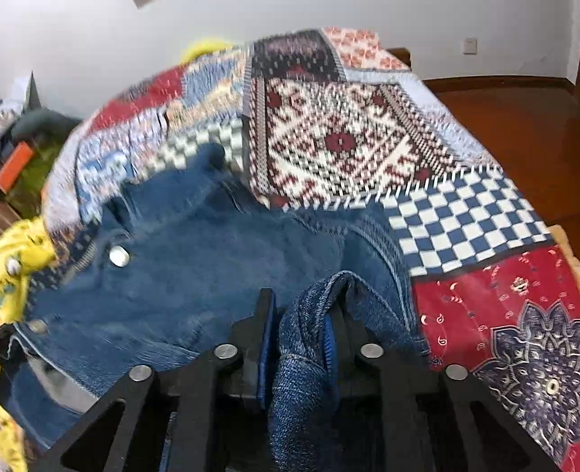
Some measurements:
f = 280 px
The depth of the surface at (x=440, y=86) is 44 inches.
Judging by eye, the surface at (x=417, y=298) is 7 inches from the camera.
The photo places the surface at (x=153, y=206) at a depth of 9 inches.
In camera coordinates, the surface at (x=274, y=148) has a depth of 12 inches.
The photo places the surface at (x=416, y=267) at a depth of 7 inches.
